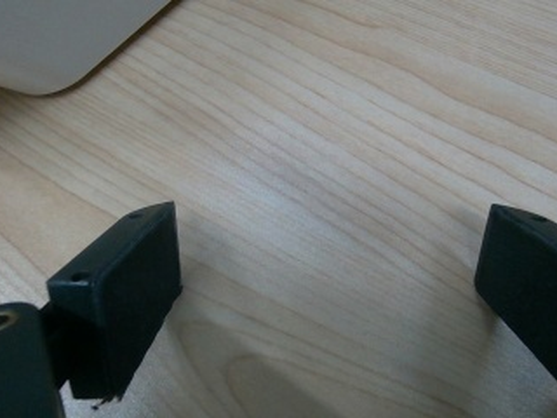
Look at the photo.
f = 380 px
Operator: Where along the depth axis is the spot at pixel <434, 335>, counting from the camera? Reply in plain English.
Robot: The distance from the camera to the spot at pixel <434, 335> is 9.3 cm.
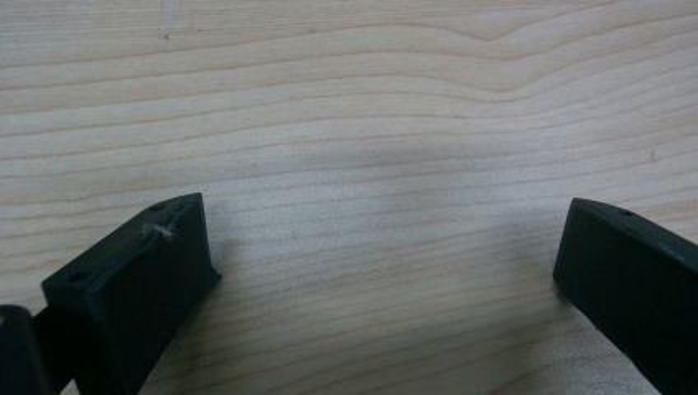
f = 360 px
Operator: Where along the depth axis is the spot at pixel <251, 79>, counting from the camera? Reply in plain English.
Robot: The distance from the camera to the spot at pixel <251, 79> is 12.1 cm.
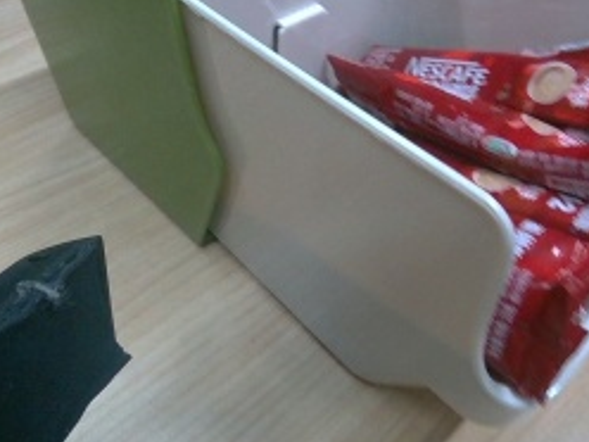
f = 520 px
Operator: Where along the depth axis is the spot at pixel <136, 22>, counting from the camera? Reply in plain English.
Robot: The distance from the camera to the spot at pixel <136, 22> is 15.4 cm.
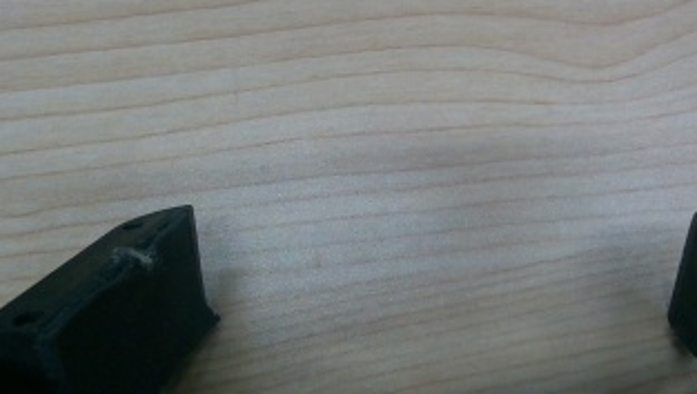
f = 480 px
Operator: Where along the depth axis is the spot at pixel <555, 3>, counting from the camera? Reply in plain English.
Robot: The distance from the camera to the spot at pixel <555, 3> is 12.7 cm.
